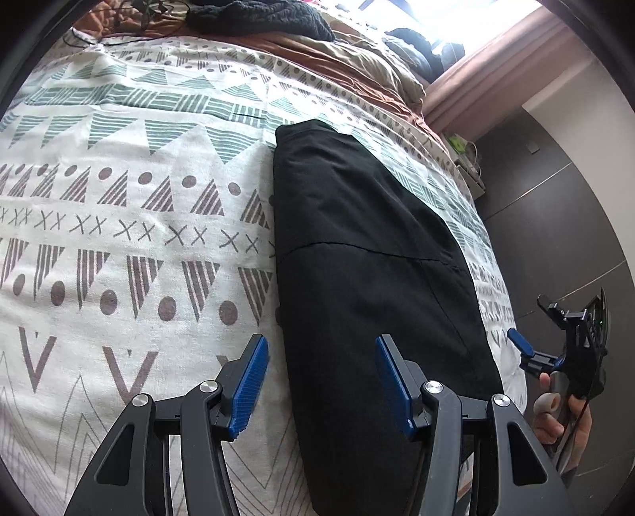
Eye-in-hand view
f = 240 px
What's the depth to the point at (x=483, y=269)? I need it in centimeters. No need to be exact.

Its depth is about 51 centimeters.

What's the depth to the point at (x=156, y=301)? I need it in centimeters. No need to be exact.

Its depth is about 14 centimeters.

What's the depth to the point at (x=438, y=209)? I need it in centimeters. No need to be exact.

Its depth is about 48 centimeters.

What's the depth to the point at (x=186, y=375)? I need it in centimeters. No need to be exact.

Its depth is about 13 centimeters.

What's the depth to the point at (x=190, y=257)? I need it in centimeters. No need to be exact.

Its depth is about 16 centimeters.

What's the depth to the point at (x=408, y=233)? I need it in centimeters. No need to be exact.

Its depth is about 23 centimeters.

